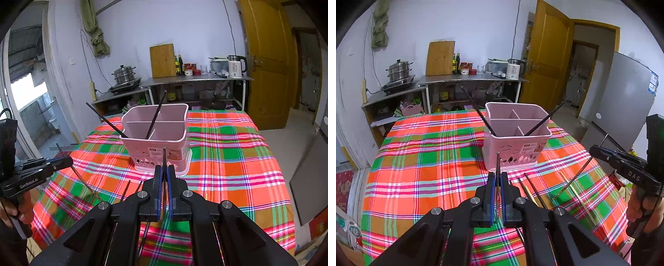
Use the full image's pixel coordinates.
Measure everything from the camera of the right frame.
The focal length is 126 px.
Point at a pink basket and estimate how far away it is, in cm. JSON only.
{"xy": [516, 151], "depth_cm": 28.5}
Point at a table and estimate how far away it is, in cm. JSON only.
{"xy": [422, 164], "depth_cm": 28.3}
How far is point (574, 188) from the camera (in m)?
0.285
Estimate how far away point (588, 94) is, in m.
2.210
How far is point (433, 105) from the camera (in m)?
1.330
